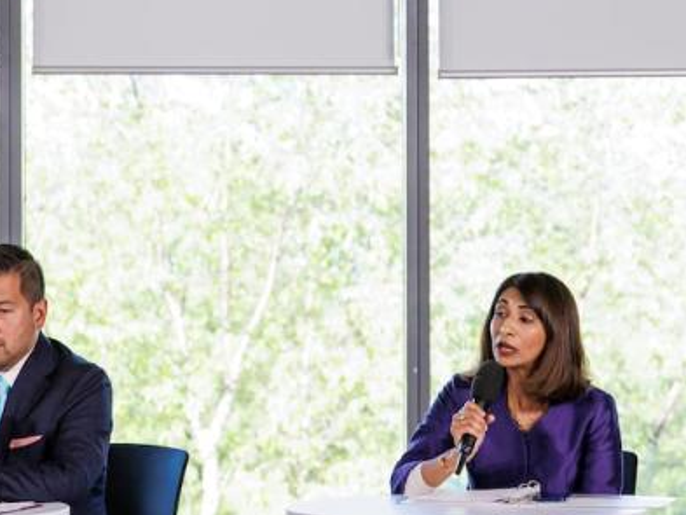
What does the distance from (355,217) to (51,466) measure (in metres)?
2.45

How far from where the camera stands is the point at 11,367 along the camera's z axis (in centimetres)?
900

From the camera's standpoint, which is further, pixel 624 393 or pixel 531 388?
pixel 624 393

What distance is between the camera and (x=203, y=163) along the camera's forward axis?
10.7 metres

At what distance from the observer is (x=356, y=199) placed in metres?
10.8

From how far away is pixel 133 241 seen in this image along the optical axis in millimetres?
10639

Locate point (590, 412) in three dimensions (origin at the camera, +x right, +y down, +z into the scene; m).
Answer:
(0.61, 0.38, 8.99)

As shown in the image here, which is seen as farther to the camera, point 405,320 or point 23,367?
point 405,320

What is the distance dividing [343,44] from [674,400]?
143 centimetres

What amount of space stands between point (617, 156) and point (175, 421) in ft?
5.00

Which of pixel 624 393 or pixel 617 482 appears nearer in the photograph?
pixel 617 482

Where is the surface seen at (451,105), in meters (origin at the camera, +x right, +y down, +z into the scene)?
(0.32, -0.45, 10.91)

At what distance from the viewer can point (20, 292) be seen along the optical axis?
29.2 ft

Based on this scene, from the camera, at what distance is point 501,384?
28.2ft

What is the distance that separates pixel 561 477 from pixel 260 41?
235 cm

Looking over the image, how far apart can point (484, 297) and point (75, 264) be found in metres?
1.22

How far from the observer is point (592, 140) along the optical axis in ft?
35.6

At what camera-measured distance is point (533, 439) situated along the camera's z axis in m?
9.01

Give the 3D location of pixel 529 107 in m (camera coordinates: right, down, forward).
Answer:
(0.56, -0.45, 10.89)

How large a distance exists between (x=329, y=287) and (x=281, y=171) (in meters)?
0.37

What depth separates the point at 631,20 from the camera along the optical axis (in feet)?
35.7
